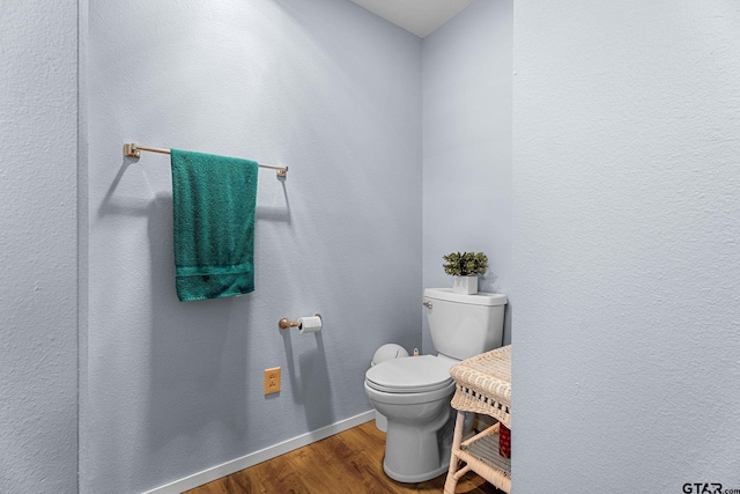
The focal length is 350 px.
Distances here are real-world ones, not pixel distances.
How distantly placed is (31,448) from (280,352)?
1.19m

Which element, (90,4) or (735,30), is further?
(90,4)

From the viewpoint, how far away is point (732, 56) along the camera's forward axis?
0.63 meters

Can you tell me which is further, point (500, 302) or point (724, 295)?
point (500, 302)

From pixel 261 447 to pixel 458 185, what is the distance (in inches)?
66.7

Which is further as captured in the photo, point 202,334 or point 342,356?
point 342,356

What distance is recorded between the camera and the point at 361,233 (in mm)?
2010

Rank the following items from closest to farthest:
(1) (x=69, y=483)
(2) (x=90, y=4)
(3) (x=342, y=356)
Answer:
1. (1) (x=69, y=483)
2. (2) (x=90, y=4)
3. (3) (x=342, y=356)

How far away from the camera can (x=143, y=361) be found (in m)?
1.38

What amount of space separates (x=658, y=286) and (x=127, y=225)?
5.40 ft

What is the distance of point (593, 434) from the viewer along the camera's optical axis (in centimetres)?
80

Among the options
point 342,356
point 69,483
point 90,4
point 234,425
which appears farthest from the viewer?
point 342,356

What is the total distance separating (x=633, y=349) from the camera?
0.75 metres

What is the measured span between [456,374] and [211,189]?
4.02 feet

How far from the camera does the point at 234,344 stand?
62.7 inches

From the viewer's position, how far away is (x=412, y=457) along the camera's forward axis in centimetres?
151

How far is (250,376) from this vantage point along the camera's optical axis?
64.2 inches

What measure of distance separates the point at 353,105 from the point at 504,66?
0.81 m

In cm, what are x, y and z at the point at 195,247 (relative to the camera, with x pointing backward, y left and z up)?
(-144, 70, 0)

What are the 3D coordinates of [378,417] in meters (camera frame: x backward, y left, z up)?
(-1.94, -0.05, -0.93)

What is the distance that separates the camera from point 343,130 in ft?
6.36

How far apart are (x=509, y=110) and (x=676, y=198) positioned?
1.24 m

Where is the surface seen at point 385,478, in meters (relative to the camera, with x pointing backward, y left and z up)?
(-1.54, -0.07, -1.00)
